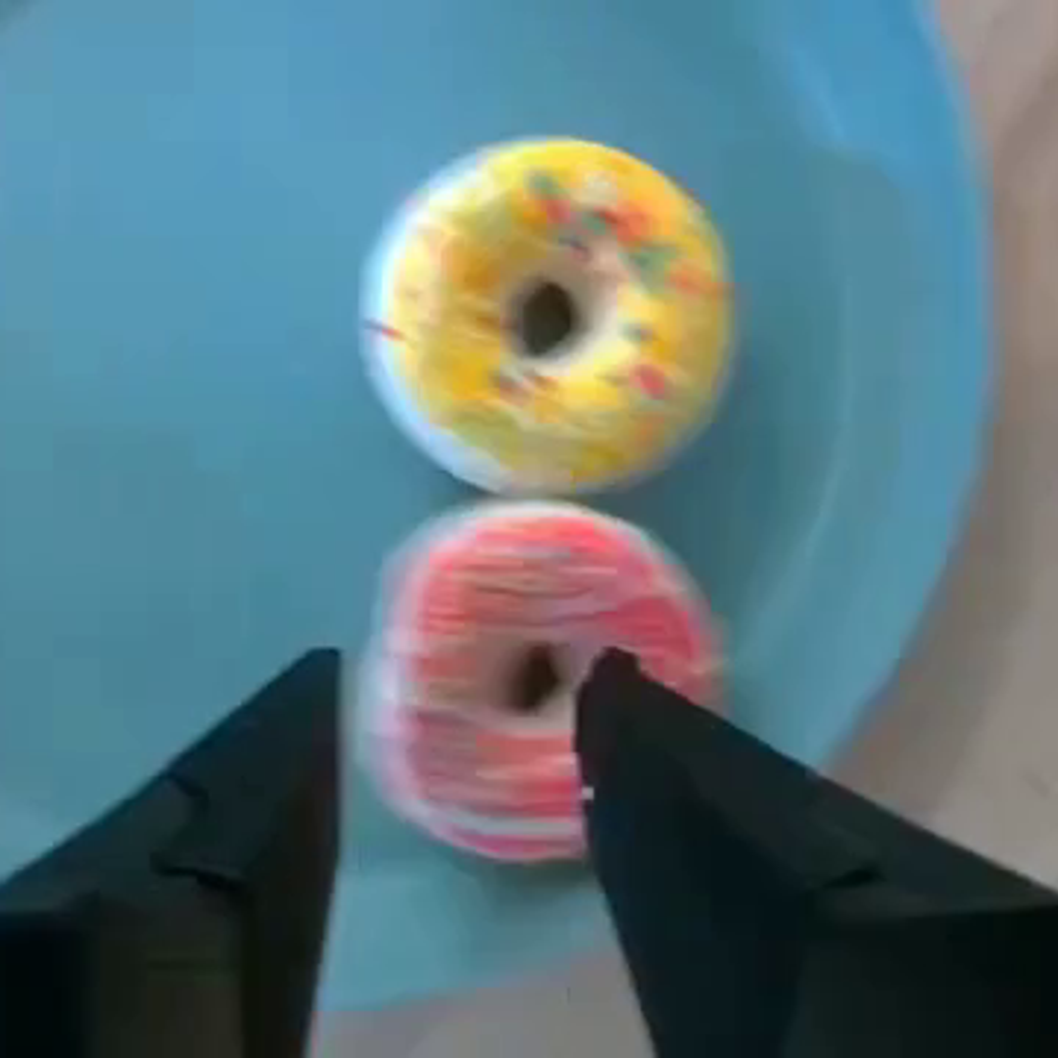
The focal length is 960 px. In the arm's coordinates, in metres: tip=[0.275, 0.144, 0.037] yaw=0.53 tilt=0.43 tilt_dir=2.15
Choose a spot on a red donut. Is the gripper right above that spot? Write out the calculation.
Red donut: pixel (536, 677)
Where the gripper would land: (469, 693)
Gap right in the picture ≈ 0.009 m
Gap up in the picture ≈ 0.002 m
Picture right, in the arm's axes = (cos(yaw), sin(yaw)) = (cos(0.53), sin(0.53)) = (0.863, 0.506)
Picture up, in the arm's axes = (-sin(yaw), cos(yaw)) = (-0.506, 0.863)
Move = gap right × picture right + gap up × picture up = 0.009 × (0.863, 0.506) + 0.002 × (-0.506, 0.863) = (0.007, 0.006) m
Goal = tip + move = (0.275, 0.144) + (0.007, 0.006) = (0.282, 0.150) m
Length of the move = √(0.007² + 0.006²) = 0.009 m
Lined up (within 0.02 m)? 0.009 < 0.02, so yes
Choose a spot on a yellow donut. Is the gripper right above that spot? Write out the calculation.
Yellow donut: pixel (551, 310)
Where the gripper would land: (469, 693)
Gap right in the picture ≈ 0.011 m
Gap up in the picture ≈ 0.050 m
Picture right, in the arm's axes = (cos(yaw), sin(yaw)) = (cos(0.53), sin(0.53)) = (0.863, 0.506)
Picture up, in the arm's axes = (-sin(yaw), cos(yaw)) = (-0.506, 0.863)
Move = gap right × picture right + gap up × picture up = 0.011 × (0.863, 0.506) + 0.050 × (-0.506, 0.863) = (-0.016, 0.049) m
Goal = tip + move = (0.275, 0.144) + (-0.016, 0.049) = (0.259, 0.193) m
Length of the move = √((-0.016)² + 0.049²) = 0.052 m
Lined up (within 0.02 m)? 0.052 ≥ 0.02, so no
